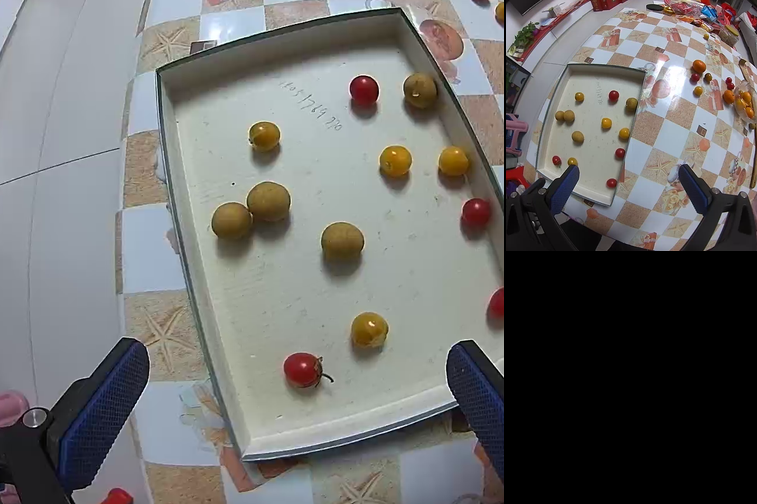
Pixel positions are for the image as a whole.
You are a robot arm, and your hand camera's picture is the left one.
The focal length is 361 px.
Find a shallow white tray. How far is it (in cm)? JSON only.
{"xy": [200, 63], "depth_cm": 25.6}
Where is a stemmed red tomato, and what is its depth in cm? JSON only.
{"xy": [303, 369], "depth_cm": 20.8}
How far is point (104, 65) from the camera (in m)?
1.012
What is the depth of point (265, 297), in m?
0.237
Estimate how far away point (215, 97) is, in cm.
27.3
